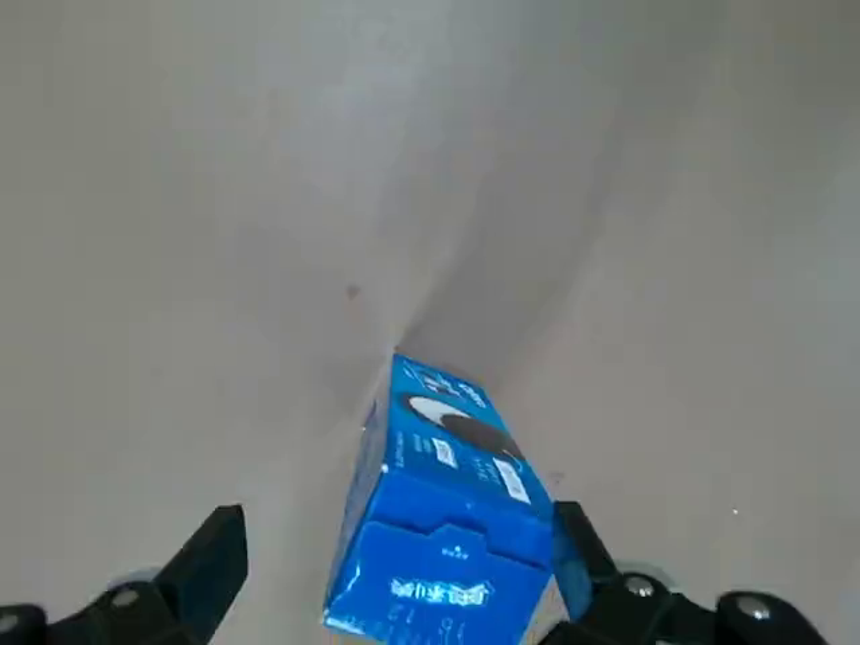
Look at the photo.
the blue packet located at [442, 504] lateral side:
right
